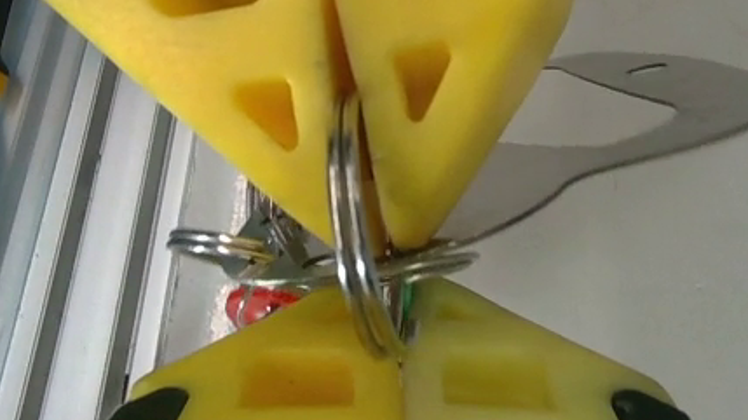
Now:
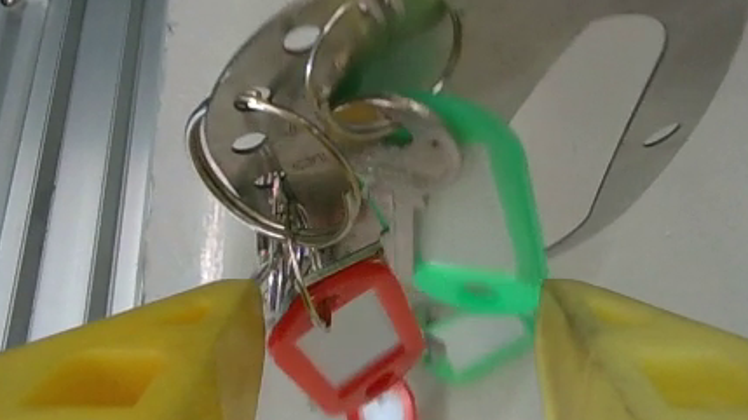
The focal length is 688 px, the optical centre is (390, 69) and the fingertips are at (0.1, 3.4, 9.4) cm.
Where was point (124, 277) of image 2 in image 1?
[163, 239]
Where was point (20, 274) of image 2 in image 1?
[62, 240]
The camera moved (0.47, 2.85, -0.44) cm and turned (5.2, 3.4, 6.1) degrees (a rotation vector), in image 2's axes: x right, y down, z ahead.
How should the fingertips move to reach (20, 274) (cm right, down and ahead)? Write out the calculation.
In image 1: (62, 240)
Lens distortion: small
Corrected for the turn = (62, 240) rotated by (-5.2, -3.4, -6.1) degrees = (24, 353)
Disparity in y = 353 - 274 = 79 px
Pixels from centre = 353 - 69 = 284 px
Depth = (focal length * move down - pixels from centre * move ahead) / disparity = (688 * 2.85 - 284 * (-0.44)) / 79 = (1960.8 - (-124.96)) / 79 = 2085.76 / 79 = 26.4 cm
Right of the camera ≈ -14.4 cm
Down from the camera ≈ 7.9 cm
From the fingertips = (right, down, depth) - fingertips = (-14.4, 7.9, 26.4) - (0.1, 3.4, 9.4) = (-14.5, 4.5, 17.0) cm
Is that point where the fingertips would close? no
